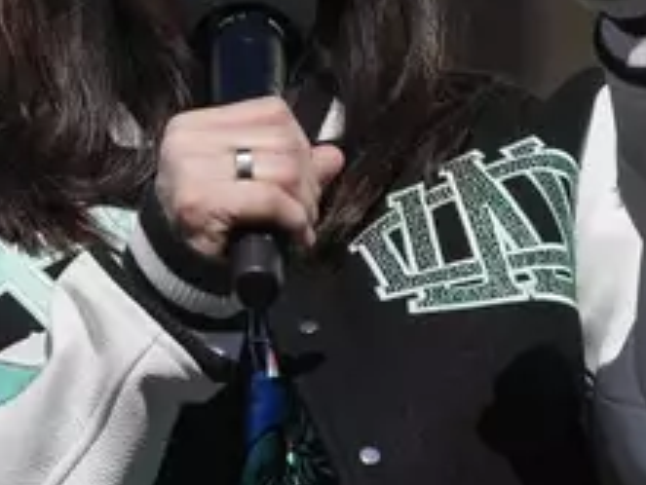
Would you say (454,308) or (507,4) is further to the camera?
(507,4)

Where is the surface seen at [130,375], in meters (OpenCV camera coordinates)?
(-0.12, 0.08, 4.69)

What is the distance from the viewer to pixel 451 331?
5.08 metres

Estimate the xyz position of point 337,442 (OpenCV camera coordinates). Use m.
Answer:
(0.01, 0.13, 4.95)

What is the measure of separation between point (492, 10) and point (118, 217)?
568 cm

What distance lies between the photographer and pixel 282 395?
5053 mm

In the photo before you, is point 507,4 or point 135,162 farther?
point 507,4

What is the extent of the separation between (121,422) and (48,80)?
2.44 ft

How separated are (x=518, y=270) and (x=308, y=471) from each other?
0.21 m

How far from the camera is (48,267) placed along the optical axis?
17.0 ft

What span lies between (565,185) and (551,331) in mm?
222

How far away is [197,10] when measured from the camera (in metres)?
4.93

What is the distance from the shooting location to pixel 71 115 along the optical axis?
17.5 ft

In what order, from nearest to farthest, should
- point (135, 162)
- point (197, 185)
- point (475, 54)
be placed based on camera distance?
point (197, 185), point (135, 162), point (475, 54)

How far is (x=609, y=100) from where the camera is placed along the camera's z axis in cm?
532

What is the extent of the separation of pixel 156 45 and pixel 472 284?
435 mm

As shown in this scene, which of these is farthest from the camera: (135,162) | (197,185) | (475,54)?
(475,54)

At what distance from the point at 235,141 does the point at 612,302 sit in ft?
2.58

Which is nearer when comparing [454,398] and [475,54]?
[454,398]

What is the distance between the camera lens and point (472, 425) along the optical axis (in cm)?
500

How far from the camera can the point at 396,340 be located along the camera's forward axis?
5.08 metres

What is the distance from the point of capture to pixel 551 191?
17.2 feet

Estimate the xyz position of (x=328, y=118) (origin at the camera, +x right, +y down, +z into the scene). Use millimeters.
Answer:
(4, -87, 5344)
